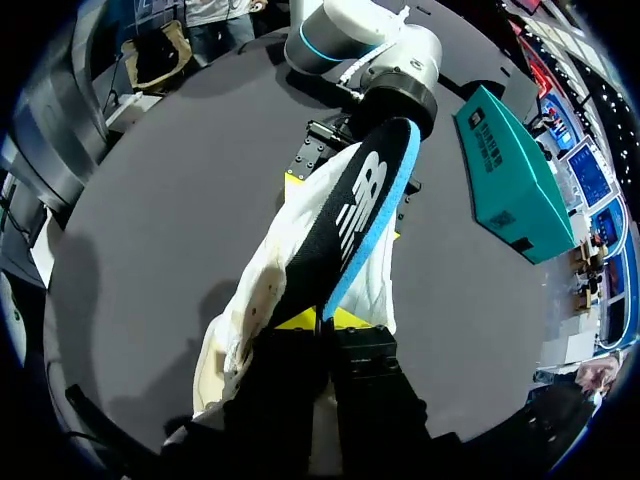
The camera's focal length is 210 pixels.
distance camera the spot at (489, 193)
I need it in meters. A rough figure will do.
About 0.29 meters from the camera.
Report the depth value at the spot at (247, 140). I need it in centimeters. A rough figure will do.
Depth: 25 centimeters.
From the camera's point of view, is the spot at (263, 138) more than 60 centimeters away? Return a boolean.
false
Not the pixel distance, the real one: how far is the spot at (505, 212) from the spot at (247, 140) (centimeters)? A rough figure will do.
It comes to 41 centimeters.
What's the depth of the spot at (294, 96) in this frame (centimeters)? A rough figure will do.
I'd say 31 centimeters.
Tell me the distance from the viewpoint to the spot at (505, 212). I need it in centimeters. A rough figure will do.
Roughly 26 centimeters from the viewpoint.
